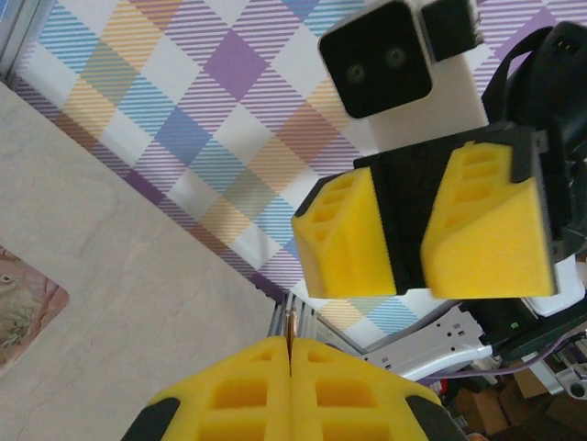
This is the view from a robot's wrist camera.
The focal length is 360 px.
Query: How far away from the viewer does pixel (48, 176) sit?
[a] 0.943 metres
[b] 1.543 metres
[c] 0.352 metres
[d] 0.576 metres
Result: d
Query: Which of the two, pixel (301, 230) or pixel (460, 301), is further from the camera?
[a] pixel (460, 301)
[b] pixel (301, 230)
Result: a
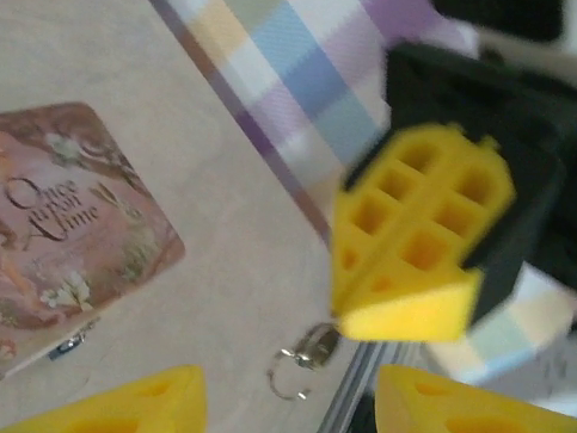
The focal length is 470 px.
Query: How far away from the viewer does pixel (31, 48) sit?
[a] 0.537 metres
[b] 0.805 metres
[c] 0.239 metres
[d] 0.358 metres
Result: a
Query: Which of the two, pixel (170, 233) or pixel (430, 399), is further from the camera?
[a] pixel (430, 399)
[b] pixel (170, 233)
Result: b
